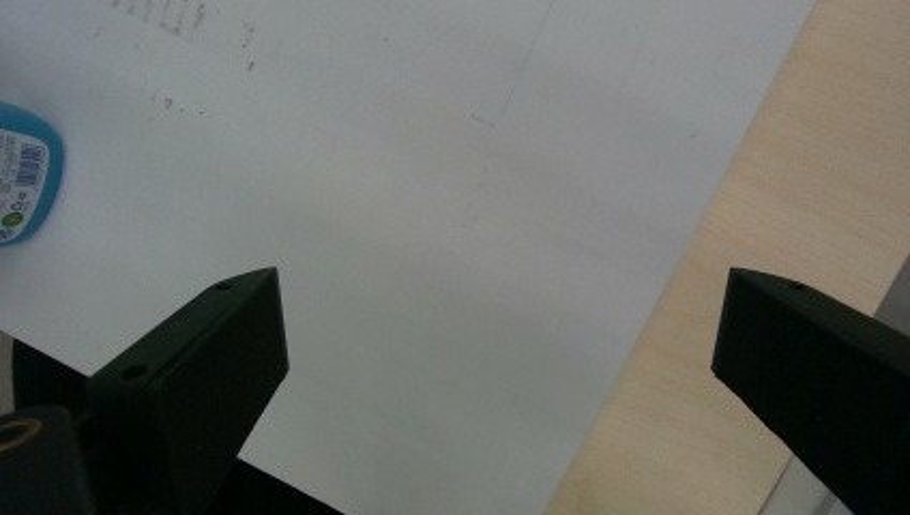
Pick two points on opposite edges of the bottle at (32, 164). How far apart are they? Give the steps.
Physical span ≈ 9.2 cm
Opposite edges: (32, 114), (32, 234)
Span in pixels = 234 − 114 = 120 px
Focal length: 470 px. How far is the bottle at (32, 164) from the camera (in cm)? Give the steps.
Depth = focal length × physical span / span in pixels = 470 × 9.2 / 120 = 36.0 cm
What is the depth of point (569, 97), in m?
0.32
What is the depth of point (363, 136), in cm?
33.5
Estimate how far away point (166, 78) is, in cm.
34.9
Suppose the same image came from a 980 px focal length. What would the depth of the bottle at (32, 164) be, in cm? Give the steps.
Depth = focal length × physical span / span in pixels = 980 × 9.2 / 120 = 75.1 cm
